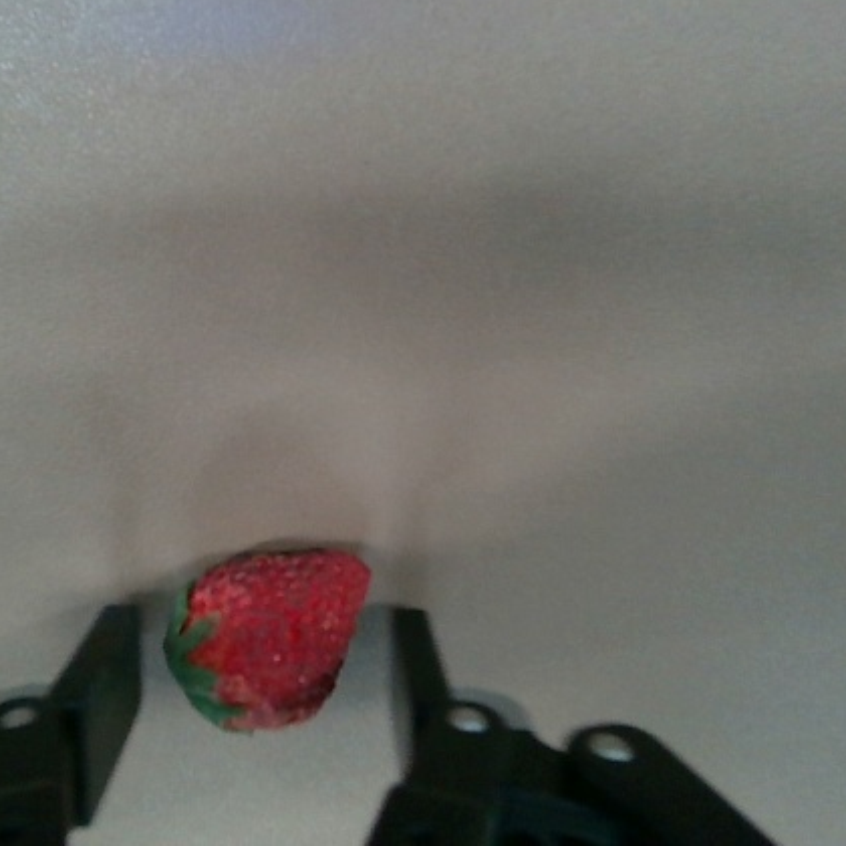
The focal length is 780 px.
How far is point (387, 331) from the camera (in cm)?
13.9
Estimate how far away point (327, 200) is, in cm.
13.3
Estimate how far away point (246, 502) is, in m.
0.148
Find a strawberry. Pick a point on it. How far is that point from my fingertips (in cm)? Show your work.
Where the fingertips would meet: at (270, 649), depth ~ 16.4 cm
Strawberry: at (268, 637), depth ~ 13.8 cm
Ahead = object depth - fingertip depth = 13.8 - 16.4 = -2.6 cm
Right of the fingertips ~ 0.2 cm
Down from the fingertips ~ -1.2 cm
Distance = sqrt(ahead**2 + right**2 + down**2) = sqrt((-2.6)**2 + 0.2**2 + (-1.2)**2) = 2.9 cm
